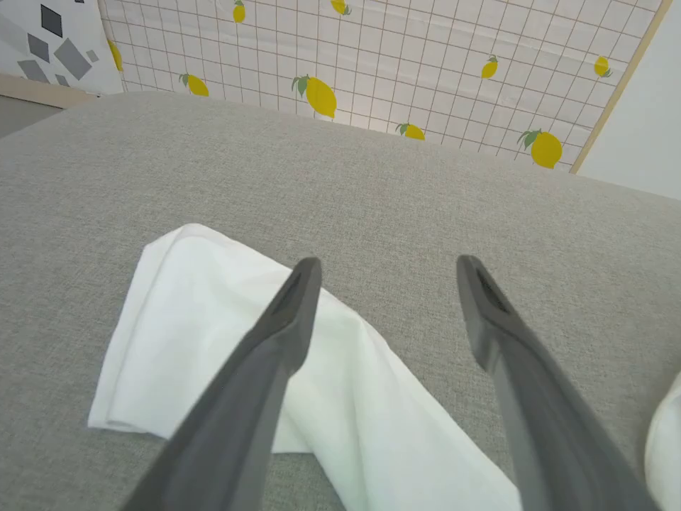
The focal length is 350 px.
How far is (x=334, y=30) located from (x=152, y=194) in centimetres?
70.6

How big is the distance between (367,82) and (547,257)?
73.1cm

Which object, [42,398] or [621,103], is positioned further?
[621,103]

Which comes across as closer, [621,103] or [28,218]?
[28,218]

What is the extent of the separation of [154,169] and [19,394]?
0.182 meters

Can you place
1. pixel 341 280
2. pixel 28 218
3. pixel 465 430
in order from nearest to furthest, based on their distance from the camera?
pixel 465 430 → pixel 341 280 → pixel 28 218

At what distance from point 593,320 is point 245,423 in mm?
227

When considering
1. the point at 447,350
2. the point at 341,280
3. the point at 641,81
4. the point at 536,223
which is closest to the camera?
the point at 447,350

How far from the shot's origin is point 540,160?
837 millimetres

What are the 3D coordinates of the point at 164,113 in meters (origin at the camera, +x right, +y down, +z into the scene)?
(-0.184, -0.150, 0.377)

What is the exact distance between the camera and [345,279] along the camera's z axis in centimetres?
21.5

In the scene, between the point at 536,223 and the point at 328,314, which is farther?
the point at 536,223

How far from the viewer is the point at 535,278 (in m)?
0.227

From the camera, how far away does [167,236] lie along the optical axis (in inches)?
8.51

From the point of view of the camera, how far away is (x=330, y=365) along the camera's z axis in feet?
0.578

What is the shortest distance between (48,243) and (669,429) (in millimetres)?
365

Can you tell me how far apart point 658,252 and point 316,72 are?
0.809 meters

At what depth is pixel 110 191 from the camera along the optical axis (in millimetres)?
264

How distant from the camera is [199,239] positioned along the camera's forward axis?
0.207m

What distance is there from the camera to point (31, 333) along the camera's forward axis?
0.181 m

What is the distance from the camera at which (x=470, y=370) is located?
178 millimetres

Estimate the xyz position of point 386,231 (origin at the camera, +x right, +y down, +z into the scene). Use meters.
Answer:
(0.034, -0.018, 0.251)

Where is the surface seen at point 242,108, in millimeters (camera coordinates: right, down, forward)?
(-113, -172, 409)
